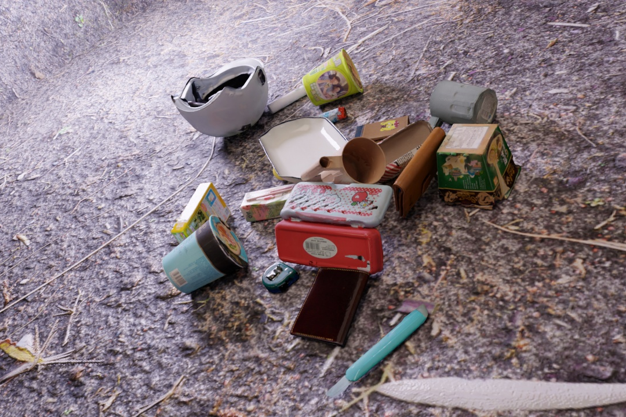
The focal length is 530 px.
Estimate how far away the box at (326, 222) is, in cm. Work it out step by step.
Edges: (274, 232), (379, 232)
True span ≈ 17.2 cm
Span in the image = 379 - 274 = 105 px
Depth = focal length × true span / span in the image = 530 × 17.2 / 105 = 86.8 cm
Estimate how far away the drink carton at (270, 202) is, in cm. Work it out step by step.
Edges: (245, 218), (294, 184)
True span ≈ 11.8 cm
Span in the image = √((294 - 245)² + (218 - 184)²) = 60 px
Depth = focal length × true span / span in the image = 530 × 11.8 / 60 = 104.2 cm
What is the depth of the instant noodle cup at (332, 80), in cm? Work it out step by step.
Edges: (306, 93), (356, 68)
True span ≈ 13.6 cm
Span in the image = √((356 - 306)² + (93 - 68)²) = 56 px
Depth = focal length × true span / span in the image = 530 × 13.6 / 56 = 128.7 cm
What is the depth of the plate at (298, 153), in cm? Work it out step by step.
Edges: (272, 167), (334, 125)
True span ≈ 15.4 cm
Span in the image = √((334 - 272)² + (167 - 125)²) = 75 px
Depth = focal length × true span / span in the image = 530 × 15.4 / 75 = 108.8 cm
